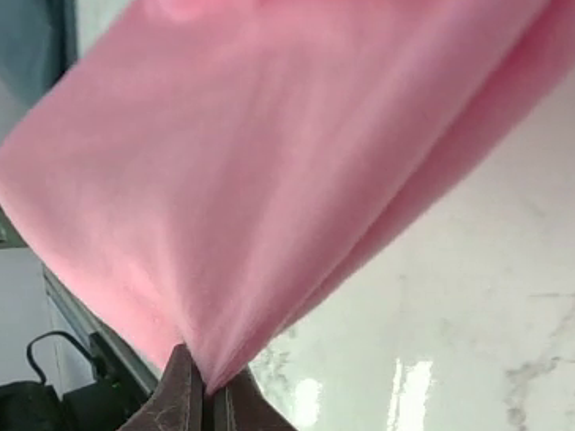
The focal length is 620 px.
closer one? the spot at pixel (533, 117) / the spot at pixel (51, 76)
The spot at pixel (533, 117)
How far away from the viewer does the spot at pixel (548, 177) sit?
0.208 m
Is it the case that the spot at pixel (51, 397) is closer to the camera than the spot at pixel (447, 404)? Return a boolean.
False
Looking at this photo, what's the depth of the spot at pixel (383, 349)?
0.289 m
